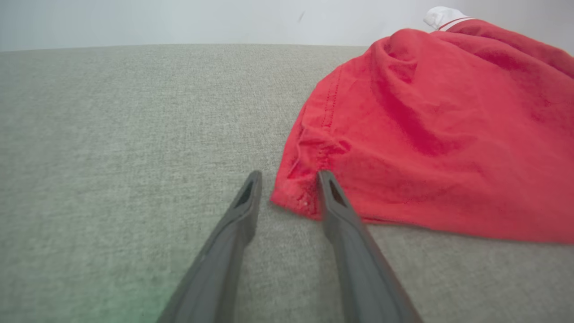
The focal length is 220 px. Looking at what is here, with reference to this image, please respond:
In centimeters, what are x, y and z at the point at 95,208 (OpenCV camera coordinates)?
(-8.0, 1.6, 8.8)

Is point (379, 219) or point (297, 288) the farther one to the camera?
point (379, 219)

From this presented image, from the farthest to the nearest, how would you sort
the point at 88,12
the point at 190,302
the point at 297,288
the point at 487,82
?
1. the point at 88,12
2. the point at 487,82
3. the point at 297,288
4. the point at 190,302

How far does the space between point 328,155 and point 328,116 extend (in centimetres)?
3.6

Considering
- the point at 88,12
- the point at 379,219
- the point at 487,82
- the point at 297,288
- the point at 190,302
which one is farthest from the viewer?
the point at 88,12

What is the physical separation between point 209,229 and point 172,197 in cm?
2.3

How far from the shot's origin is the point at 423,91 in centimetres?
14.6

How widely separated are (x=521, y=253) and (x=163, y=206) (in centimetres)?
17.4

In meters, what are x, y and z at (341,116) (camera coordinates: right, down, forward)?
(0.035, -0.035, 0.140)

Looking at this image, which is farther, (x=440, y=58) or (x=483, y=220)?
(x=440, y=58)

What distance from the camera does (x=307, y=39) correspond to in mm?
424

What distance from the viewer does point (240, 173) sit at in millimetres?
107

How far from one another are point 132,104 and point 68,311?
110mm

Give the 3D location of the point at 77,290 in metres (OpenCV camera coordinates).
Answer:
(-0.073, 0.041, 0.070)

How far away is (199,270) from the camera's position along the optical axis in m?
0.063

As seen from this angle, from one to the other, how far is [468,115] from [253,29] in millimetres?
375

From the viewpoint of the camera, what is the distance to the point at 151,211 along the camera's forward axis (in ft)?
0.295

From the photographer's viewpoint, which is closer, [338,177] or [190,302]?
[190,302]

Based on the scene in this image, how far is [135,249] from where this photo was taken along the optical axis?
0.081 metres

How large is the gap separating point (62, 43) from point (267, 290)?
48.0 cm

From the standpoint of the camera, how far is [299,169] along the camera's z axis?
0.110 meters

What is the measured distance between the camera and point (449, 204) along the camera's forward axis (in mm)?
106

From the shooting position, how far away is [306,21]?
400 mm
